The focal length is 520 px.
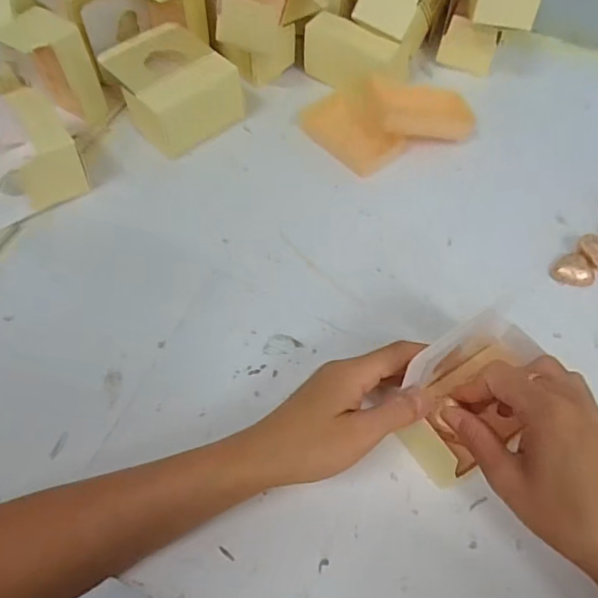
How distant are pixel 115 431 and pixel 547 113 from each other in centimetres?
53.5

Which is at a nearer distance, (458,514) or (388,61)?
(458,514)

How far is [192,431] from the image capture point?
0.383 meters

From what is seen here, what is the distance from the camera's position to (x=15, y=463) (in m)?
0.370

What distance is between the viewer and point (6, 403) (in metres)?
0.389

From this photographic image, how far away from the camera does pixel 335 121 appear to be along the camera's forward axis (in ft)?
1.795

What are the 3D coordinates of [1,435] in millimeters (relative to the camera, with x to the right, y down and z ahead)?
(-215, 99, 379)

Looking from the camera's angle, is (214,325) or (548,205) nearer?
(214,325)

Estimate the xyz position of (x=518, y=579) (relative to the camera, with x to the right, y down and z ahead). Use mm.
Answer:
(138, 176, 328)

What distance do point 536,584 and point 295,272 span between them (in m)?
0.283

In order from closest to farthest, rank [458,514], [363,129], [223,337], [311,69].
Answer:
[458,514]
[223,337]
[363,129]
[311,69]

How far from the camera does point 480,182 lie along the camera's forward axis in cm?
50.9

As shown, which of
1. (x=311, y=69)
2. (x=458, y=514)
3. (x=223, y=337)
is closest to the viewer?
(x=458, y=514)

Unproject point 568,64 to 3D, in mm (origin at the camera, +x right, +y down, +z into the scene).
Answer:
(311, -270, 603)

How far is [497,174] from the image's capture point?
0.518m

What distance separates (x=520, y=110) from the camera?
57.0cm

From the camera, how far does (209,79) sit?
0.501 meters

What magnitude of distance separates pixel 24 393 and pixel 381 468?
0.885 ft

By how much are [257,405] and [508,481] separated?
180 millimetres

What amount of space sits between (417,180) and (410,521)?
1.018ft

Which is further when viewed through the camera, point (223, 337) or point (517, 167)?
point (517, 167)

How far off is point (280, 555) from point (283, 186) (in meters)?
0.327

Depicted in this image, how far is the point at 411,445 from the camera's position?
372mm
